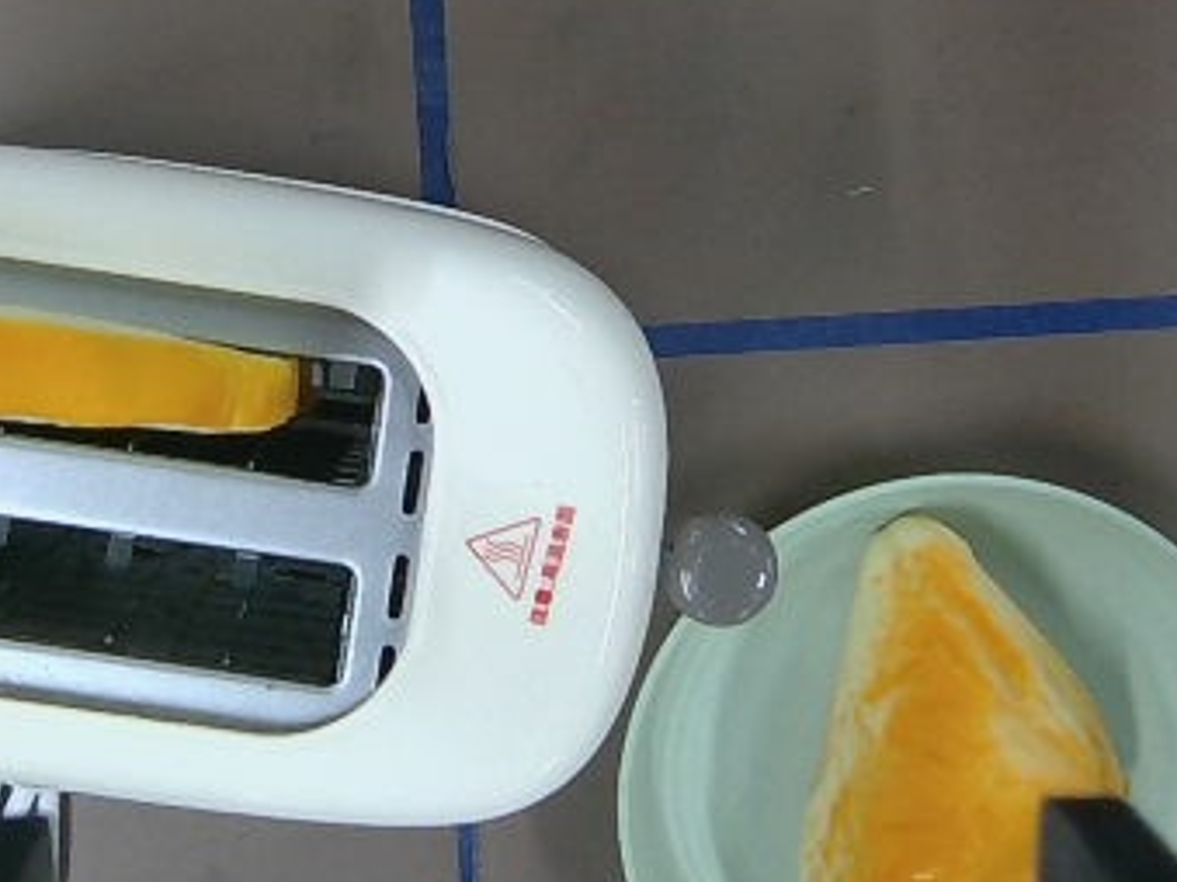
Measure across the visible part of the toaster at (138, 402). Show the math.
Physical size ≈ 13.0 cm
Edges: (87, 789), (170, 166)
Apparent size = √((170 − 87)² + (789 − 166)²) = 629 px
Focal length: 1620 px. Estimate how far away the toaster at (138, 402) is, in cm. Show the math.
Depth = focal length × physical size / apparent size = 1620 × 13.0 / 629 = 33.5 cm
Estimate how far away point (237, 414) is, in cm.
27.9
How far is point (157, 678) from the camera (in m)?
0.335
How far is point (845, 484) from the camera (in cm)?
49.4
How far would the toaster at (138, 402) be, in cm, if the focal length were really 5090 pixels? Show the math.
Depth = focal length × physical size / apparent size = 5090 × 13.0 / 629 = 105.2 cm
